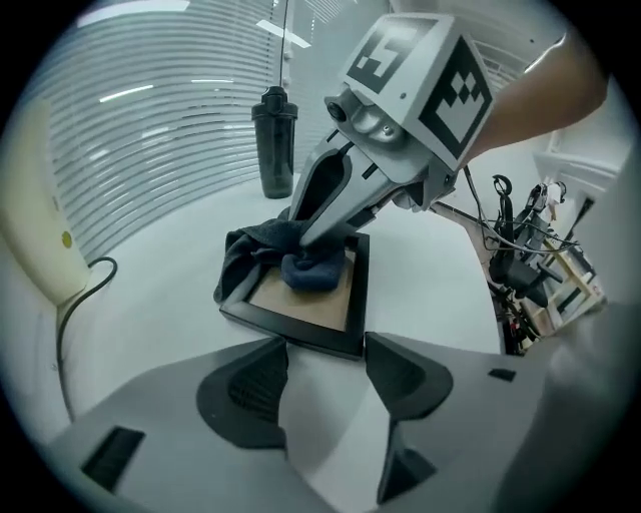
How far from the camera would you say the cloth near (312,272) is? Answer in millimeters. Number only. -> 133
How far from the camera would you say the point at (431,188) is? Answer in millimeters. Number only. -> 86
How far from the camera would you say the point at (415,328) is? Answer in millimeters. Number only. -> 120
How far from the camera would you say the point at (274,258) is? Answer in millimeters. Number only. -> 146
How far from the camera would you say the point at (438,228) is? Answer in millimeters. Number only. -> 280
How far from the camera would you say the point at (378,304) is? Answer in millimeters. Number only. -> 140
